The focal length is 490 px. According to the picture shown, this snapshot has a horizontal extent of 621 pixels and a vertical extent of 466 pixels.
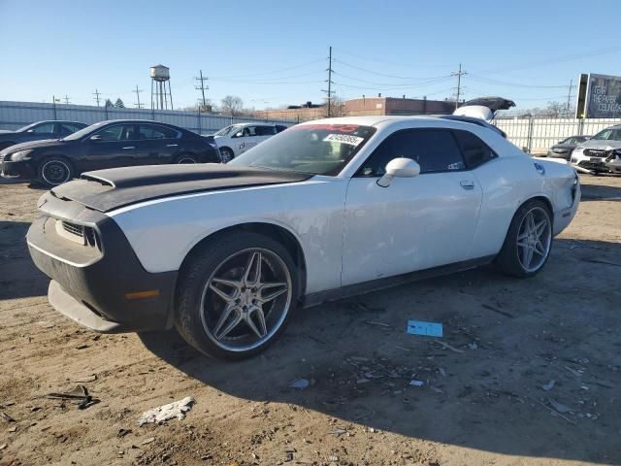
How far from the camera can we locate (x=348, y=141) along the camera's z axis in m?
3.82

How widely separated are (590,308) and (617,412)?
1.78 meters

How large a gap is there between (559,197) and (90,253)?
4572 mm

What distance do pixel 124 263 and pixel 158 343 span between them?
0.98 meters

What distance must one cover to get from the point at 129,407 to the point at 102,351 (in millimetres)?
768

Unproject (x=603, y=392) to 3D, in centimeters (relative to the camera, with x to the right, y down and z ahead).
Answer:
(173, 94, 289)

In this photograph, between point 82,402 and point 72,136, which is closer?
point 82,402

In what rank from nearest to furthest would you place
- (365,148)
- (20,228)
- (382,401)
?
1. (382,401)
2. (365,148)
3. (20,228)

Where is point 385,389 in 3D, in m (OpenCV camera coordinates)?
(0.44, 0.92, 2.88)

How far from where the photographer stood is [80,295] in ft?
9.05

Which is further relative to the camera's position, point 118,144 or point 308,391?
point 118,144

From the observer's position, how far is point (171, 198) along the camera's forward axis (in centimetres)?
287

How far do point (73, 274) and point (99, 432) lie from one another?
2.80ft

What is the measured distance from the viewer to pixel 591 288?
477 cm

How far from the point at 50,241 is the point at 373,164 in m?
2.27

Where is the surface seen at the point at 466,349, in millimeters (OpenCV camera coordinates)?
(1084, 814, 3410)

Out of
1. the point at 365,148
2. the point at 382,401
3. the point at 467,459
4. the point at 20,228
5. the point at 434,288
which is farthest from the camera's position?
the point at 20,228

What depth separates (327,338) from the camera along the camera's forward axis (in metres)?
3.52

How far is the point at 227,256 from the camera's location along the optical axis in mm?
2939

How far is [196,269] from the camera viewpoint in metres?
2.84

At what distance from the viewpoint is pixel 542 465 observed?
7.49 feet

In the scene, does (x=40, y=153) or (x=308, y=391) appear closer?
(x=308, y=391)

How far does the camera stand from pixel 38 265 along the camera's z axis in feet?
10.6
